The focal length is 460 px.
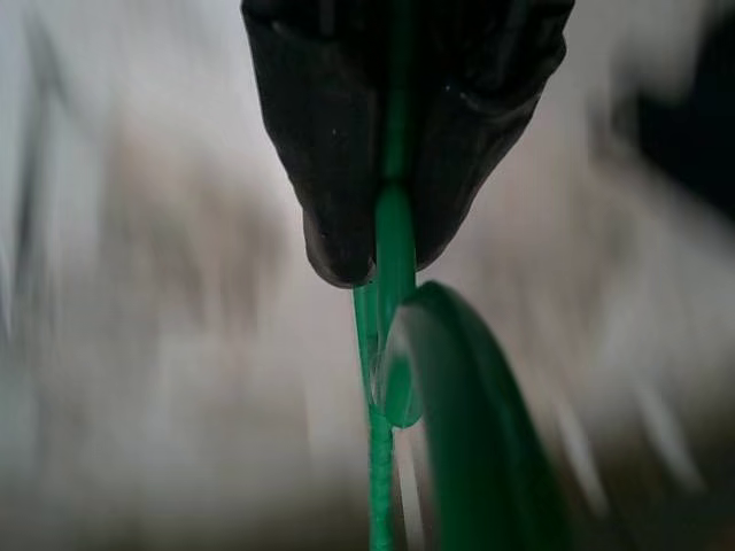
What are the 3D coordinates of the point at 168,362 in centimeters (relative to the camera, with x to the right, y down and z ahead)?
(-38.1, 15.4, 86.2)

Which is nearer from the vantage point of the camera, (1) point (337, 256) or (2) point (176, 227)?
(1) point (337, 256)

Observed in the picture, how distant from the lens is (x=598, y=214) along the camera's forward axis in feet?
2.542

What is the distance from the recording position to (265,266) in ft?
2.594

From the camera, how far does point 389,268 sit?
6.7 cm

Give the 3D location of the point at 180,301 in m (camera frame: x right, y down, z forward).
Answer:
(-0.335, 0.035, 0.811)

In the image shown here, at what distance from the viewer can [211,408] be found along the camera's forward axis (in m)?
0.909

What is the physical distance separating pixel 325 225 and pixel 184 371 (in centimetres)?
88.9

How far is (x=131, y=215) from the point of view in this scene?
755mm

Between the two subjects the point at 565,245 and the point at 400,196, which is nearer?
the point at 400,196

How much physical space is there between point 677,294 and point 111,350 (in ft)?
3.500

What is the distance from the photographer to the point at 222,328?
0.832 meters

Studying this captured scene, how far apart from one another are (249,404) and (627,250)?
76.7cm

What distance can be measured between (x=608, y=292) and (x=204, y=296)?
0.735 m

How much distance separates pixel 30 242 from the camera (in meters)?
0.763

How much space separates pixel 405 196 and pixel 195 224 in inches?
29.93

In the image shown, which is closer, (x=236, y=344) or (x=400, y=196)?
(x=400, y=196)

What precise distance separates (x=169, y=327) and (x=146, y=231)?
0.183 m

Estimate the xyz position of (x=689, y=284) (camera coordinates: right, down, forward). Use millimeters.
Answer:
(596, 5, 834)

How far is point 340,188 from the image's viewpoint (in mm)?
67

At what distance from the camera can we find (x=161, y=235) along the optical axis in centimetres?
76.9
